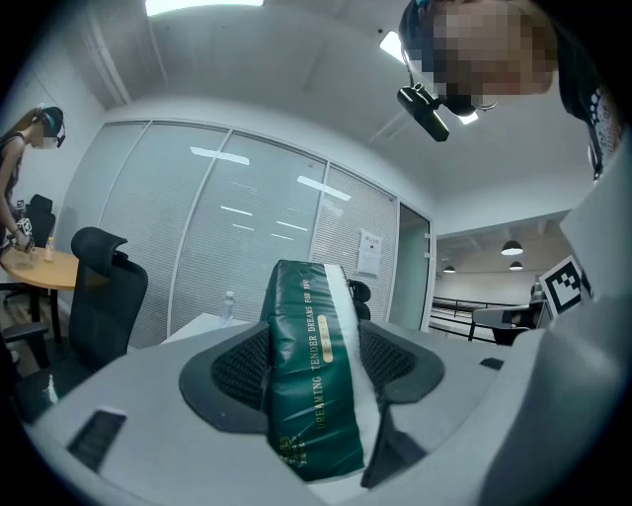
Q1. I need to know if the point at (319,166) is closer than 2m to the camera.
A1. yep

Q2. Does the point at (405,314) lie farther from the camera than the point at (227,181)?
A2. yep

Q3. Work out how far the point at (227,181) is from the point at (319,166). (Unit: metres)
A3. 0.94m

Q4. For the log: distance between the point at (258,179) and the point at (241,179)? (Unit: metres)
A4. 0.15m

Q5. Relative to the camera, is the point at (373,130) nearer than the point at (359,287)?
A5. nope

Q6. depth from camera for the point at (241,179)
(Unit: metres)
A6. 1.19m

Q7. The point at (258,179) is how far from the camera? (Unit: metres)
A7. 1.25m

